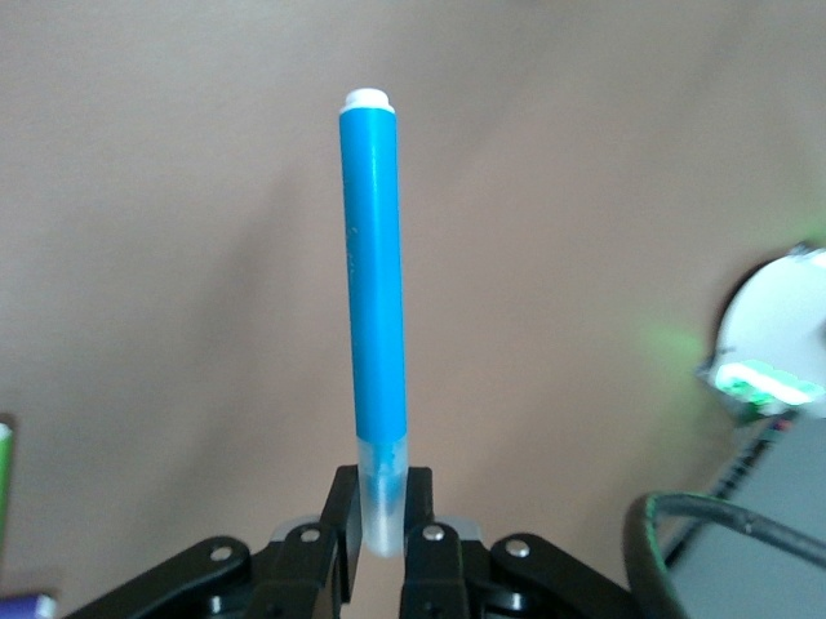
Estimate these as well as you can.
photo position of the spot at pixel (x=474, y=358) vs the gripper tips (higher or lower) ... Higher.
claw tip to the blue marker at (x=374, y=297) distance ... 7.1 cm.
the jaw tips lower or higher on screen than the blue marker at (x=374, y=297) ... Lower.
